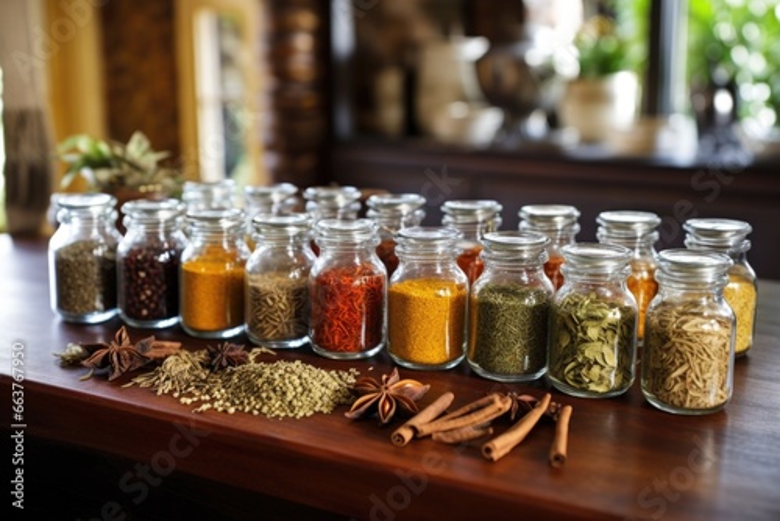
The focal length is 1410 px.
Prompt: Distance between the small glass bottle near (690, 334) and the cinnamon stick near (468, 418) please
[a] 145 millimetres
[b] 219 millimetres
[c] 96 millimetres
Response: [a]

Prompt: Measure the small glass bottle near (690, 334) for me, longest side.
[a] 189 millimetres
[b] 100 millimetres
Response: [b]

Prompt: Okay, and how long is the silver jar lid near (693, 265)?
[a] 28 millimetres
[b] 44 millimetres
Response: [b]

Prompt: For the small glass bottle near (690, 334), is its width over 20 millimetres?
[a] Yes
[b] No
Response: [a]

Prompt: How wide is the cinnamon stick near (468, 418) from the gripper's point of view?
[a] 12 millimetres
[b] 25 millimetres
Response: [a]

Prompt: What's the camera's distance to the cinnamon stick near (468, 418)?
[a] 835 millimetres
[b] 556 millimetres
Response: [a]

